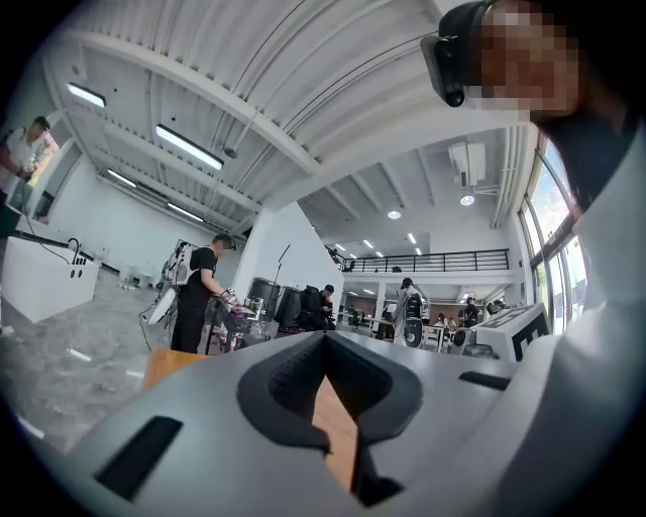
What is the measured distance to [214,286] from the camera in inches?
51.14

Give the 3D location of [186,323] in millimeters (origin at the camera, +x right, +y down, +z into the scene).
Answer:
(-1324, 641, 1125)

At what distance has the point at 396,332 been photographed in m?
2.357

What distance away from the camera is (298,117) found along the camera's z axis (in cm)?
141.0

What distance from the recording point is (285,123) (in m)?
1.490

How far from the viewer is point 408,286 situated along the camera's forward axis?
8.211 feet

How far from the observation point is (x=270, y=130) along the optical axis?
57.09 inches

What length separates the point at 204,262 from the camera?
1.296 meters

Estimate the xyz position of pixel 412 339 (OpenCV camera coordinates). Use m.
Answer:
(1.513, 1.379, 2.170)

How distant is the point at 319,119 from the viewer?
4.645 ft

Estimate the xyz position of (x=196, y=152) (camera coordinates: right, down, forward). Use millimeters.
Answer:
(-1844, -1541, 1586)

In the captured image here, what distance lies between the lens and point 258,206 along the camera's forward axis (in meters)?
3.416
